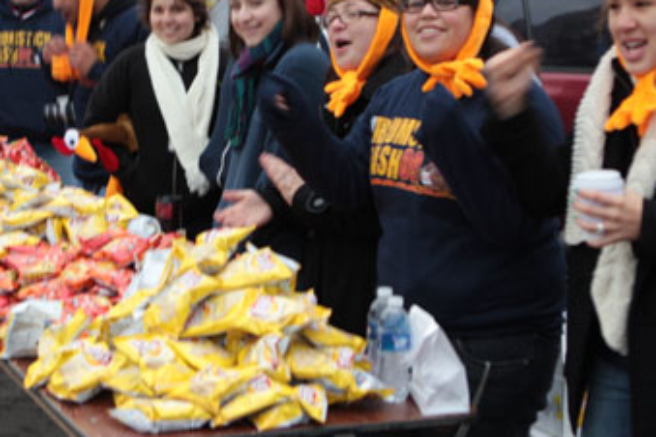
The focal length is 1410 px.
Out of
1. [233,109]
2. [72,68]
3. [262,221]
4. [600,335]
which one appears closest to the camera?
[600,335]

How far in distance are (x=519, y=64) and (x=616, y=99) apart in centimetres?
31

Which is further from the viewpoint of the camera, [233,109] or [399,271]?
[233,109]

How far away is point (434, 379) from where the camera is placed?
364 cm

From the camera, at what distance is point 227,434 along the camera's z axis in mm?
3596

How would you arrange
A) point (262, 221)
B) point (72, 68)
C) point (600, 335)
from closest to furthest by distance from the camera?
point (600, 335), point (262, 221), point (72, 68)

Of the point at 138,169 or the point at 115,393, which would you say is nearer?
the point at 115,393

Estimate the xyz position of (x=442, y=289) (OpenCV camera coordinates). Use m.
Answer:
(0.29, 0.18, 3.68)

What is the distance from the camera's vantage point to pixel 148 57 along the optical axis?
5.78 metres

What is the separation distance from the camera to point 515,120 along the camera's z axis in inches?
130

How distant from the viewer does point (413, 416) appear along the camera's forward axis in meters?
3.66

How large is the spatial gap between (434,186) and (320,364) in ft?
1.88

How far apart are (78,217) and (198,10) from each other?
1.00 m

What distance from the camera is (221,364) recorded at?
3819mm

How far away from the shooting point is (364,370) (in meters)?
3.85

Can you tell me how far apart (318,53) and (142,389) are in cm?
144

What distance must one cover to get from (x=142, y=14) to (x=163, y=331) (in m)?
2.57

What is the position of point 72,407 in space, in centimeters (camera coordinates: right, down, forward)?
(-69, 51, 380)

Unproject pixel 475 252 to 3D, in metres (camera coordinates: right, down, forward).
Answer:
(0.37, 0.08, 3.64)

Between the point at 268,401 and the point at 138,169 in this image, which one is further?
the point at 138,169

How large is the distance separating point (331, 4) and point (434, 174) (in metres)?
0.98

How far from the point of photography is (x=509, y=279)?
3.67 m

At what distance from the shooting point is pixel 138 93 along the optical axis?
5783 mm
